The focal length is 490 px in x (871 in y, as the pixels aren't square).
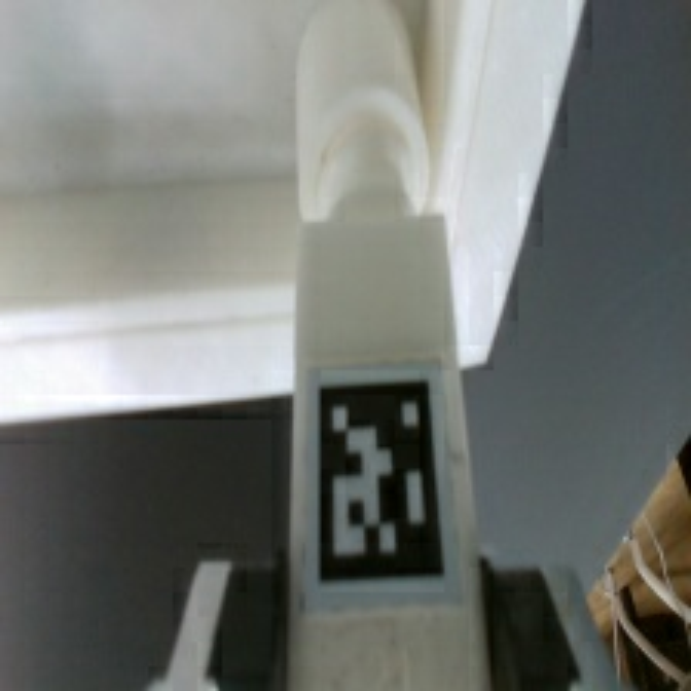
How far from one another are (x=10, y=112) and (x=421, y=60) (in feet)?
0.357

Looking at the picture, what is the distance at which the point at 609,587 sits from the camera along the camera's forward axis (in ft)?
7.355

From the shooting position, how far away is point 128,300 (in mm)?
132

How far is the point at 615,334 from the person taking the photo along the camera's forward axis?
0.210m

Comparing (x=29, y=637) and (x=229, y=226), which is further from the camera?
(x=29, y=637)

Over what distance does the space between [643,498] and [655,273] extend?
128 millimetres

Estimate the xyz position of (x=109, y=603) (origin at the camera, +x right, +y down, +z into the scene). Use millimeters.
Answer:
(-133, 82, 269)

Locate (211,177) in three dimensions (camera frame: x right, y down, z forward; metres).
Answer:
(-0.041, -0.027, 0.144)

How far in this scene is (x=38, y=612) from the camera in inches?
10.40

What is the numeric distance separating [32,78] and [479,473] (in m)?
0.209

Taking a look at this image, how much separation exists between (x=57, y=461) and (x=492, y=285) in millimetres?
180

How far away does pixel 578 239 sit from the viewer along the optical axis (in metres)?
0.180

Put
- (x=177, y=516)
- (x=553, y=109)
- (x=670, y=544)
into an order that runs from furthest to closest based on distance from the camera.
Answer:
(x=670, y=544)
(x=177, y=516)
(x=553, y=109)

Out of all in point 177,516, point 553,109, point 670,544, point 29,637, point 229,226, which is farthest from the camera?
point 670,544

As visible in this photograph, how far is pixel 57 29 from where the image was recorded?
0.391ft

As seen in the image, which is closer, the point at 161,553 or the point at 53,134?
the point at 53,134

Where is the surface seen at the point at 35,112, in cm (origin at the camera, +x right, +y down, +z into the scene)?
(-8.3, -3.4, 12.8)

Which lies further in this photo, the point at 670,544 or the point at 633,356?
the point at 670,544

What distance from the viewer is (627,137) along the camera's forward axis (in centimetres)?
16.1

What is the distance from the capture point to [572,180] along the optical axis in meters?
0.167

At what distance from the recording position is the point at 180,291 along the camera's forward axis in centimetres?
13.5

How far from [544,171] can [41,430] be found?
19.7 cm
